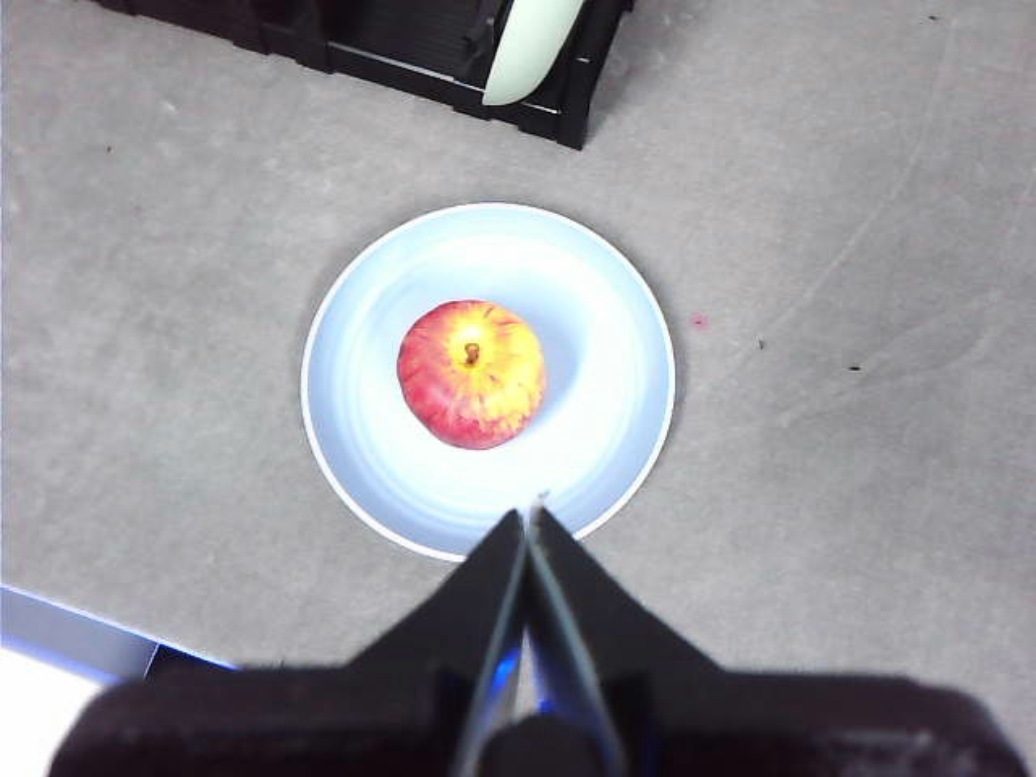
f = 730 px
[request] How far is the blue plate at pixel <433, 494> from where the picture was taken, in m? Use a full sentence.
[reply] The blue plate at pixel <433, 494> is at a depth of 0.394 meters.
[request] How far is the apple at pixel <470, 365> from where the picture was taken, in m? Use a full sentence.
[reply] The apple at pixel <470, 365> is at a depth of 0.331 meters.
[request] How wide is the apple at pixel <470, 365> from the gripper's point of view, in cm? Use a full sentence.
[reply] The apple at pixel <470, 365> has a width of 7.0 centimeters.
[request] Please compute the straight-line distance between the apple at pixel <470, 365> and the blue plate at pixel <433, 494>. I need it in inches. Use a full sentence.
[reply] The Euclidean distance from the apple at pixel <470, 365> to the blue plate at pixel <433, 494> measures 3.8 inches.
